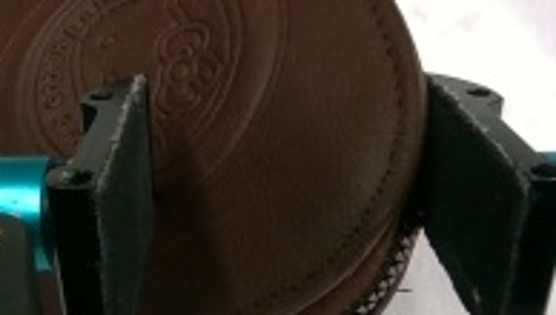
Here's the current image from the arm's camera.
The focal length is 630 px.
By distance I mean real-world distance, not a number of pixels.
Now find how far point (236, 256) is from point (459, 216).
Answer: 3.5 centimeters.
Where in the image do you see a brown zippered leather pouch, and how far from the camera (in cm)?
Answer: (230, 104), 11.0 centimeters
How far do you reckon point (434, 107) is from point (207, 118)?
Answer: 3.9 centimeters.
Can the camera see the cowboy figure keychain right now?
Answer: No.
